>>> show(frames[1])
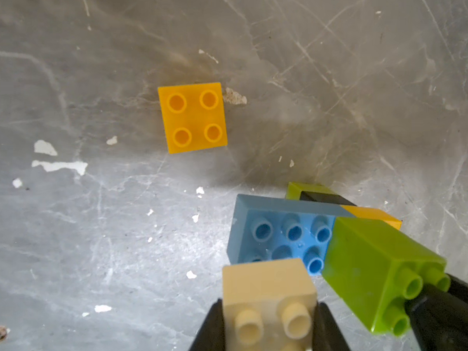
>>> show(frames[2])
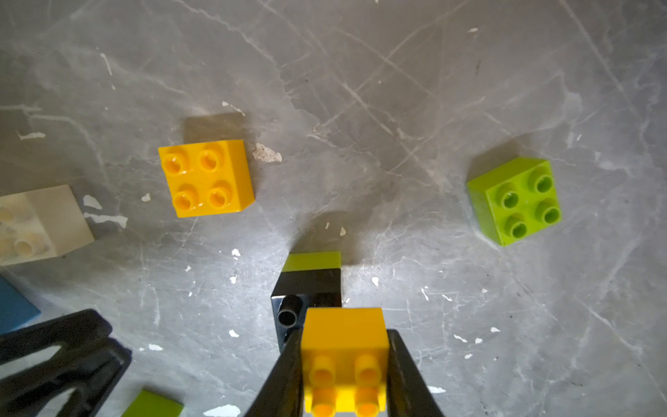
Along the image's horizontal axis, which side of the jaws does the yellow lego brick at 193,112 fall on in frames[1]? left
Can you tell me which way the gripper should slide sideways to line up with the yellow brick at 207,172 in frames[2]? left
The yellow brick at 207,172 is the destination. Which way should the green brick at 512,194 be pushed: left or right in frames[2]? left
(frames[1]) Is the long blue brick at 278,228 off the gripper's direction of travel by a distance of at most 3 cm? yes
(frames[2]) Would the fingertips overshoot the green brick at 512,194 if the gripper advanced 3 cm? no
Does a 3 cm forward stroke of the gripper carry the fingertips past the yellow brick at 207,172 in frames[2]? no
